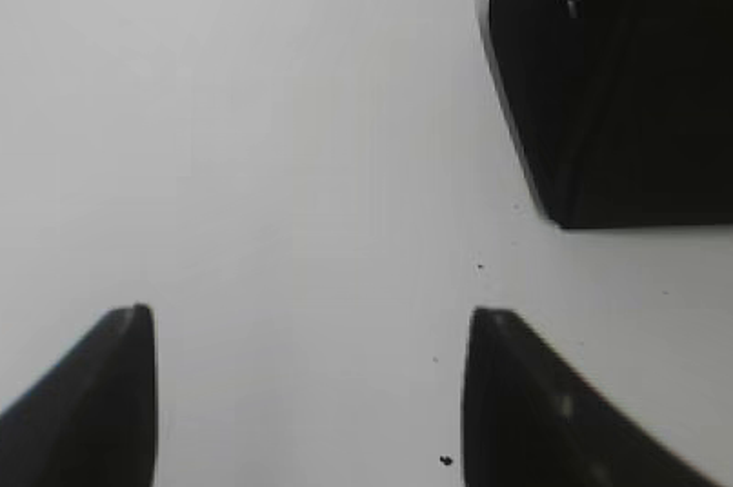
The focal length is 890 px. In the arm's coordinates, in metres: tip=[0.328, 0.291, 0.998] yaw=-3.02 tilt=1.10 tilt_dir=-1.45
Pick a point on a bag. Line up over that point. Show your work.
Bag: pixel (675, 0)
Where the gripper would land: below the image
Offset right in the image ≈ 0.144 m
Offset up in the image ≈ 0.219 m
Image right, in the arm's axes = (cos(yaw), sin(yaw)) = (cos(-3.02), sin(-3.02)) = (-0.993, -0.121)
Image up, in the arm's axes = (-sin(yaw), cos(yaw)) = (0.121, -0.993)
Move = offset right · image right + offset up · image up = 0.144 · (-0.993, -0.121) + 0.219 · (0.121, -0.993) = (-0.116, -0.235) m
Target = tip + move = (0.328, 0.291) + (-0.116, -0.235) = (0.212, 0.056) m
Length of the move = √((-0.116)² + (-0.235)²) = 0.262 m
Lined up before the move (within 0.02 m)? 0.262 ≥ 0.02, so no
